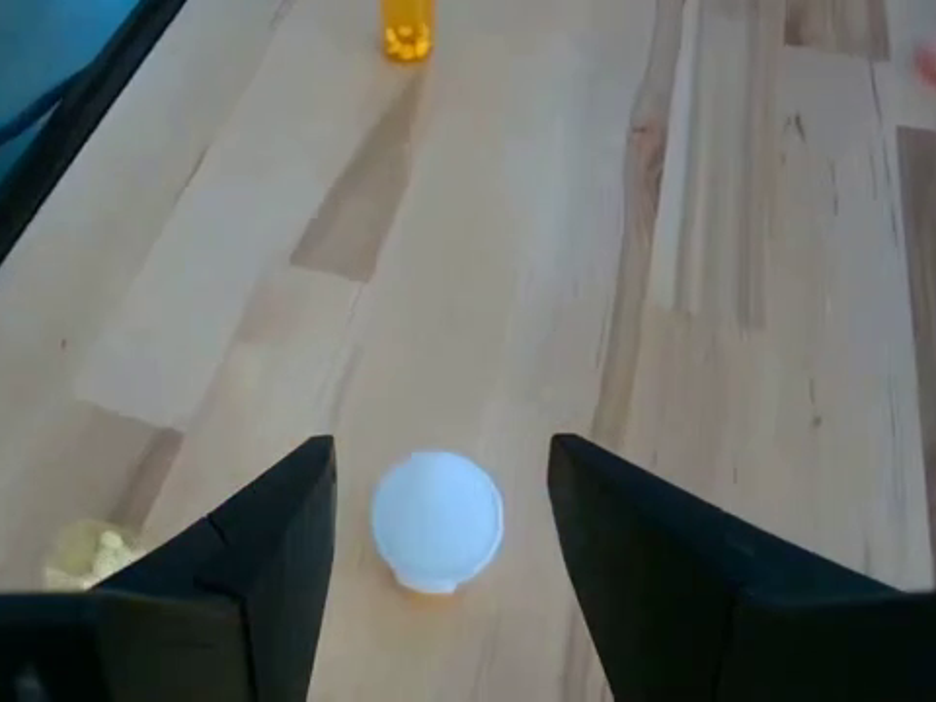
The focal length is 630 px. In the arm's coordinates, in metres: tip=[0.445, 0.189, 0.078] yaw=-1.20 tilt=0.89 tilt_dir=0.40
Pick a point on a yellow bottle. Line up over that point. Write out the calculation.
Yellow bottle: at (408, 41)
Going straight down, the gripper lands at: (440, 561)
Error right in the image ≈ -0.006 m
Error up in the image ≈ 0.211 m
Image right, in the arm's axes = (cos(yaw), sin(yaw)) = (cos(-1.20), sin(-1.20)) = (0.362, -0.932)
Image up, in the arm's axes = (-sin(yaw), cos(yaw)) = (0.932, 0.362)
Move = error right × image right + error up × image up = -0.006 × (0.362, -0.932) + 0.211 × (0.932, 0.362) = (0.194, 0.082) m
Target = tip + move = (0.445, 0.189) + (0.194, 0.082) = (0.639, 0.271) m
Distance to move = √(0.194² + 0.082²) = 0.211 m
Lined up already (within 0.02 m)? 0.211 ≥ 0.02, so no
